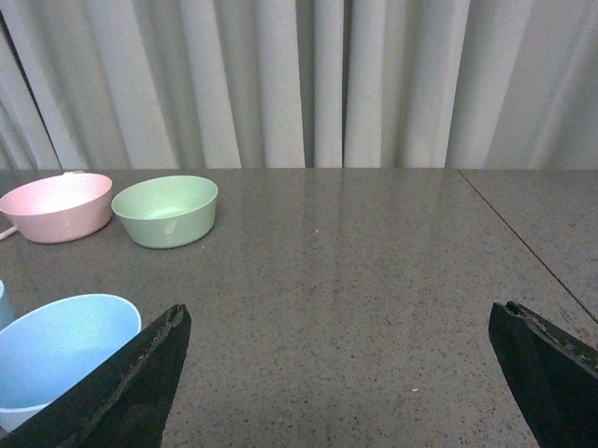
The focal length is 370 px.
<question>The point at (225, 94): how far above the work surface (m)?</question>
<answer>0.12</answer>
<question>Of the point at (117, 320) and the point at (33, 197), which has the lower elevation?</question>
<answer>point at (33, 197)</answer>
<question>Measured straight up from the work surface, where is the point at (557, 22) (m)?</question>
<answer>0.21</answer>
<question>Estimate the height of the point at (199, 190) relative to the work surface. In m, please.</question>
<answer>0.03</answer>
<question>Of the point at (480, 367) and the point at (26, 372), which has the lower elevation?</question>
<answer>point at (480, 367)</answer>
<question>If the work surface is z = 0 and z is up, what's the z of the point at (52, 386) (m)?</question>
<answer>0.03</answer>
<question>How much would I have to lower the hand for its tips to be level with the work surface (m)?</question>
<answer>0.15</answer>
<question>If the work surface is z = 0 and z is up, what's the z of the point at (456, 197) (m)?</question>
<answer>0.00</answer>
